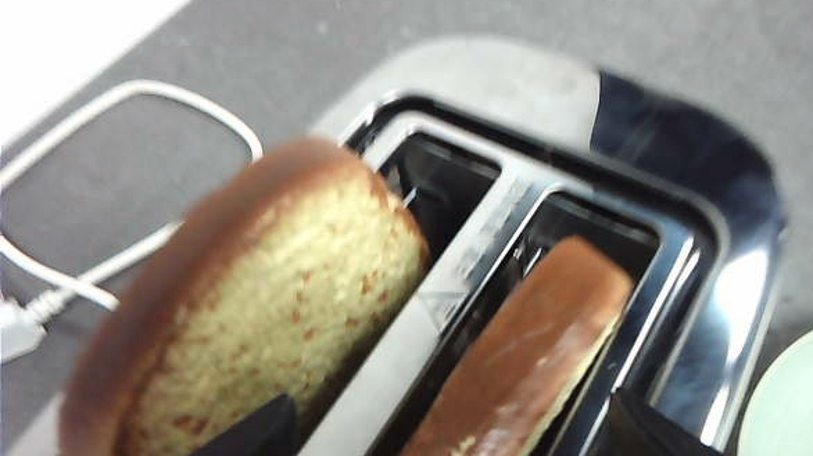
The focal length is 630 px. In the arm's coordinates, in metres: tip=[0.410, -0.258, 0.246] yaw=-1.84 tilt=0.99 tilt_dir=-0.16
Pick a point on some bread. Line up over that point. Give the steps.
Bread: pixel (514, 380)
Going straight down, the gripper lands at: (459, 408)
Offset right in the image ≈ 0.012 m
Offset up in the image ≈ 0.002 m
Image right, in the arm's axes = (cos(yaw), sin(yaw)) = (cos(-1.84), sin(-1.84)) = (-0.266, -0.964)
Image up, in the arm's axes = (-sin(yaw), cos(yaw)) = (0.964, -0.266)
Move = offset right · image right + offset up · image up = 0.012 · (-0.266, -0.964) + 0.002 · (0.964, -0.266) = (-0.001, -0.012) m
New position = tip + move = (0.410, -0.258) + (-0.001, -0.012) = (0.409, -0.270) m
Distance to move = √((-0.001)² + (-0.012)²) = 0.012 m
Lined up before the move (within 0.02 m)? 0.012 < 0.02, so yes
